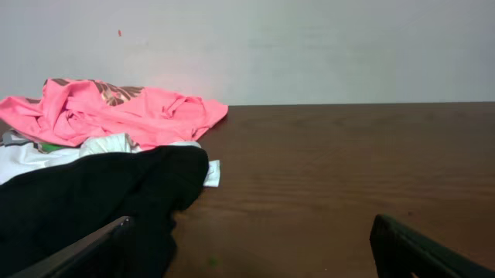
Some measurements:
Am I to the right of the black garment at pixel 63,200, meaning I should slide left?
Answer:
yes
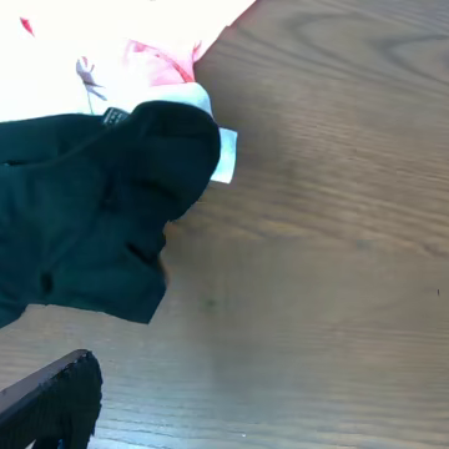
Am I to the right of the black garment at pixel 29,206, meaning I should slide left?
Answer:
yes
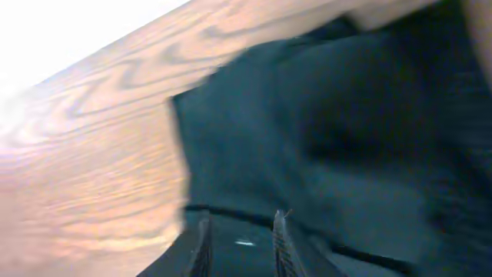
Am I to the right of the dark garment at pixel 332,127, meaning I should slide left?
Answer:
no
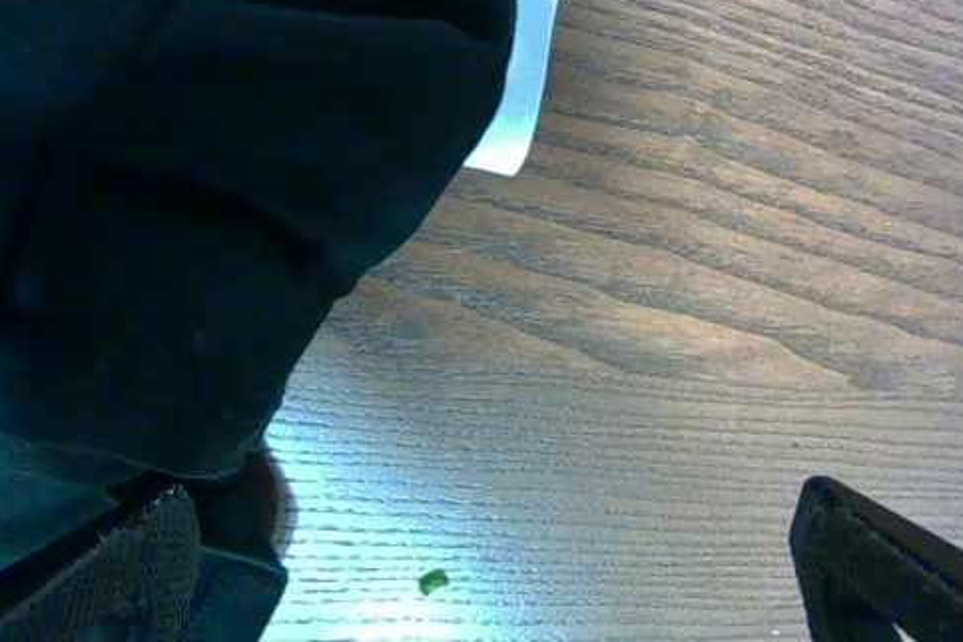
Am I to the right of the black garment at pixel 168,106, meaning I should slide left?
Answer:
yes
